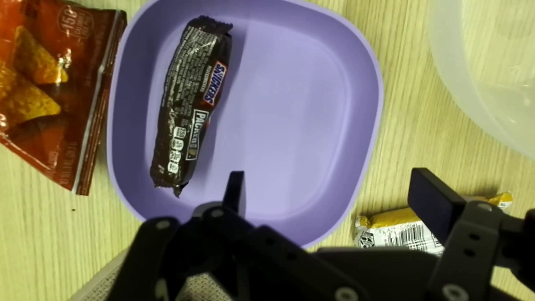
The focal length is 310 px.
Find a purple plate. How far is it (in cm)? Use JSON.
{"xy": [276, 117], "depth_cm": 24.0}
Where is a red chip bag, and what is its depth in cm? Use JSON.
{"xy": [46, 84], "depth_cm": 20.1}
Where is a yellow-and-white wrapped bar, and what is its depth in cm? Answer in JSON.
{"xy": [401, 227], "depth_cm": 24.0}
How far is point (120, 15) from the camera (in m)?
0.219
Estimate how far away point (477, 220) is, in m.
0.102
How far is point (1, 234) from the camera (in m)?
0.260
